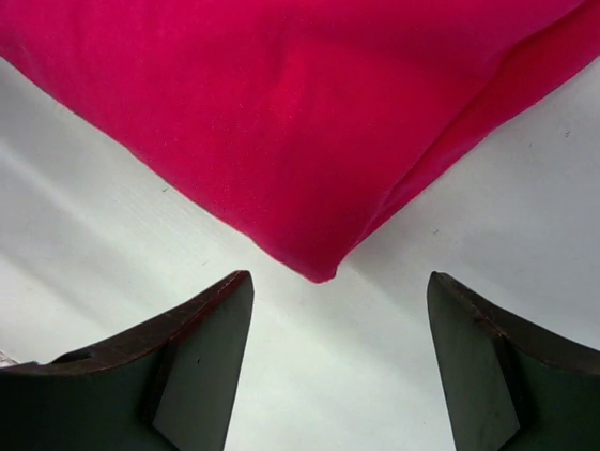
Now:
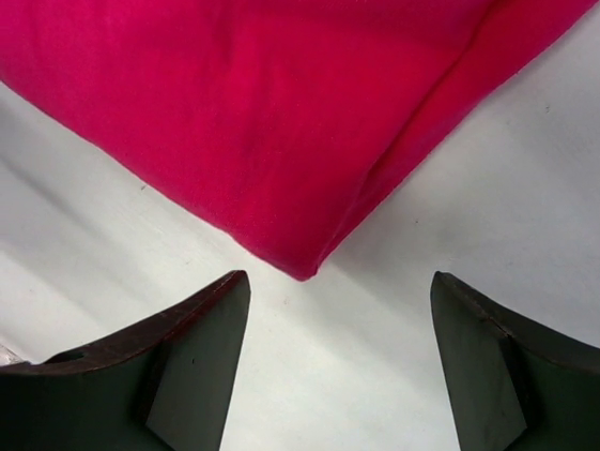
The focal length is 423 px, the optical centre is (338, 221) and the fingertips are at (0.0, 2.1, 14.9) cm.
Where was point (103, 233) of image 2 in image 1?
[115, 233]
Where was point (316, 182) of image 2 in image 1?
[344, 191]
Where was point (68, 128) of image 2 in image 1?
[100, 129]
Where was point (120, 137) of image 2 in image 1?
[153, 141]
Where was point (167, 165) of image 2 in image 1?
[199, 170]
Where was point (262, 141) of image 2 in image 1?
[296, 152]
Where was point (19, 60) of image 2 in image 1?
[56, 61]
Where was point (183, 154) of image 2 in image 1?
[217, 160]
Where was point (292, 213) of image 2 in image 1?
[319, 219]
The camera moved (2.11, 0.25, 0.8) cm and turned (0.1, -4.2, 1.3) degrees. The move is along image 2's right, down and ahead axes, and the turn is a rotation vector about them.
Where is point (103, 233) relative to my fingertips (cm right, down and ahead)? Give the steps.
In image 1: (115, 233)
Lens distortion: small
Without the rotation = (115, 233) rotated by (-0.1, 4.2, -1.3) degrees = (154, 238)
Shift in x = 154 − 103 = 51 px
Pixels from centre = 154 − 338 = -184 px
Depth = (focal length × move right − pixels from centre × move ahead) ÷ shift = (423 × 2.11 − (-184) × 0.8) ÷ 51 = (892.53 − (-147.2)) ÷ 51 = 1039.73 ÷ 51 = 20.4 cm
Right of the camera = (x − centre x) × depth ÷ focal length = (103 − 338) × 20.4 ÷ 423 = -11.3 cm
Down from the camera = (y − centre y) × depth ÷ focal length = (233 − 221) × 20.4 ÷ 423 = 0.6 cm
From the fingertips = (right, down, depth) − fingertips = (-11.3, 0.6, 20.4) − (0.0, 2.1, 14.9) = (-11.3, -1.5, 5.5) cm
Would the fingertips close on that exact spot? no
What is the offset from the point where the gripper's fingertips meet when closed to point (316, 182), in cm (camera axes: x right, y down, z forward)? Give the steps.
In image 1: (344, 191)
Lens distortion: small
Without the rotation = (344, 191) rotated by (-0.1, 4.2, -1.3) degrees = (374, 191)
Shift in x = 374 − 316 = 58 px
Pixels from centre = 374 − 338 = 36 px
Depth = (focal length × move right − pixels from centre × move ahead) ÷ shift = (423 × 2.11 − 36 × 0.8) ÷ 58 = (892.53 − 28.8) ÷ 58 = 863.73 ÷ 58 = 14.9 cm
Right of the camera = (x − centre x) × depth ÷ focal length = (316 − 338) × 14.9 ÷ 423 = -0.8 cm
Down from the camera = (y − centre y) × depth ÷ focal length = (182 − 221) × 14.9 ÷ 423 = -1.4 cm
From the fingertips = (right, down, depth) − fingertips = (-0.8, -1.4, 14.9) − (0.0, 2.1, 14.9) = (-0.8, -3.5, 0.0) cm
Would the fingertips close on that exact spot? no
